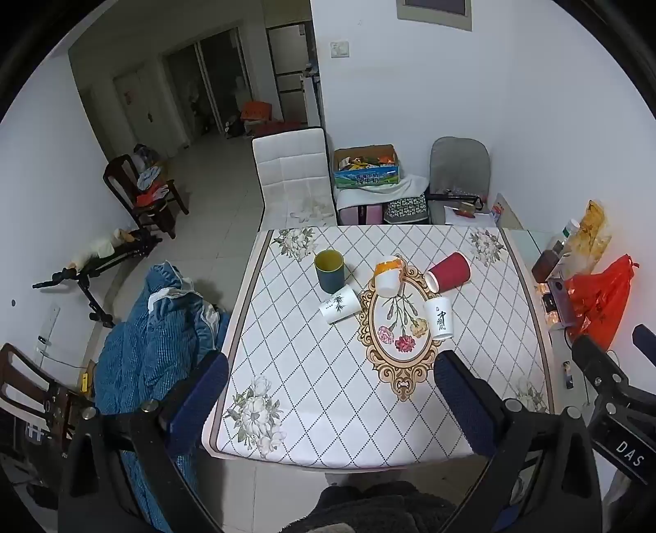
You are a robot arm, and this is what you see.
1. Find a blue quilt. Give the pixel, then the depth in cm. Write "NOT_FOUND" for anything that's not in the picture.
152,340, 81.6 centimetres
2. Quick one: the white bamboo cup at 340,304 nearer the lens than the spot at 141,186? Write "NOT_FOUND" for anything that's not in the picture.
yes
3. Compared with the spot at 238,203, is the spot at 352,485 farther from the camera?
no
4. I want to know how far the spot at 208,104 is from the red cup at 448,272. [cm] Use a full sentence. Write "NOT_FOUND" for anything that's not in the picture.
The segment joining the spot at 208,104 and the red cup at 448,272 has a length of 490.4 centimetres.
5. Point to the dark green cup. Write "NOT_FOUND" for anything that's not in the picture.
329,272
